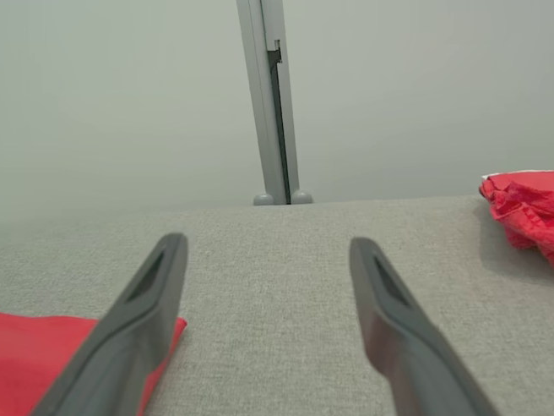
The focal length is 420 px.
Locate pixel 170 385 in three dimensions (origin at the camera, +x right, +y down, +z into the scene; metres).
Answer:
(-0.065, 0.107, 0.245)

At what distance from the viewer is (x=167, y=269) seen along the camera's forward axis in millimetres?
91

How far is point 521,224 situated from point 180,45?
1.876 ft

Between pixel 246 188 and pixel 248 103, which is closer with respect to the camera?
pixel 248 103

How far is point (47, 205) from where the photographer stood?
855 mm

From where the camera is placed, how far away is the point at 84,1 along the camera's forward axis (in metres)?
0.657

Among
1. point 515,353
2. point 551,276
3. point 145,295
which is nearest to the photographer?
point 145,295

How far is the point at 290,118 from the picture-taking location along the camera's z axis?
704 millimetres

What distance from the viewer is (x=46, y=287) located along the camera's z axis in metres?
0.355

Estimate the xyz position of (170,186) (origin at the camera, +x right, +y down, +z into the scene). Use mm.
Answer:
(-205, -42, 792)

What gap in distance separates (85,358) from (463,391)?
0.063 m

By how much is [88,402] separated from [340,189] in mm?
709

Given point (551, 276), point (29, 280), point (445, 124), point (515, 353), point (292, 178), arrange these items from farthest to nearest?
1. point (292, 178)
2. point (445, 124)
3. point (29, 280)
4. point (551, 276)
5. point (515, 353)

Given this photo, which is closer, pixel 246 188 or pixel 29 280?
pixel 29 280

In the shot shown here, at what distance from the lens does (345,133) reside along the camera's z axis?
2.305 ft

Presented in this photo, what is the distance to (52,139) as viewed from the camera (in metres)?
0.781

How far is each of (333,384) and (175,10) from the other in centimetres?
60.9

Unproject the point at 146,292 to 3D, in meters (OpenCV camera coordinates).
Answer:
(-0.027, 0.018, 0.086)

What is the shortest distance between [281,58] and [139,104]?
0.260 metres

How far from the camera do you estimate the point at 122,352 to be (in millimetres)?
71

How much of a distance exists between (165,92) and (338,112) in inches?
11.55

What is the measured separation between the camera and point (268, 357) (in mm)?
257
